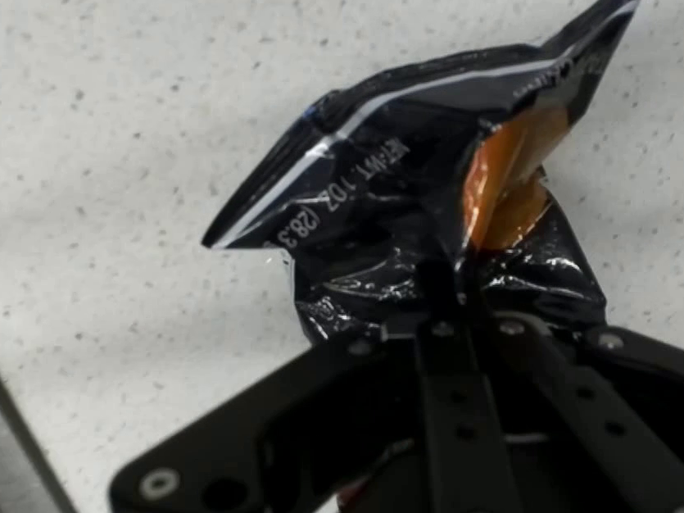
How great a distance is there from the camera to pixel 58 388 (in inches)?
9.62

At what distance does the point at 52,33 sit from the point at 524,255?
156 mm

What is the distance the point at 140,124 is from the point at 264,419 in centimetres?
13.4

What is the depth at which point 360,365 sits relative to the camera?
112 millimetres

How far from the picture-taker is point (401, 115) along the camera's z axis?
13.1 centimetres

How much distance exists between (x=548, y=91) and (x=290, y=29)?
0.305 feet

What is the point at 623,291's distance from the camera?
24.6cm

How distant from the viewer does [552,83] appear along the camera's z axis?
0.421 ft

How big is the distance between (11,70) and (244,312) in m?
0.116

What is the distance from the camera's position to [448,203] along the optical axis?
138mm

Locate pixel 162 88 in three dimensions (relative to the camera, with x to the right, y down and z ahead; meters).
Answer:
(-0.059, -0.055, 0.194)

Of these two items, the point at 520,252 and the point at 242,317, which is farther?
the point at 242,317

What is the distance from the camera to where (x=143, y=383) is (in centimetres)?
24.7

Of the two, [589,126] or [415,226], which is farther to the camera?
[589,126]

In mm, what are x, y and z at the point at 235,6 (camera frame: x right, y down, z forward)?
(-33, -78, 184)

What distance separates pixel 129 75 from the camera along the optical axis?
0.627ft

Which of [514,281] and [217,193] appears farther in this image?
[217,193]

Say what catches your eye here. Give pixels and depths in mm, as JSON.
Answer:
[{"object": "packet", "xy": [370, 171], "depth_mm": 137}]
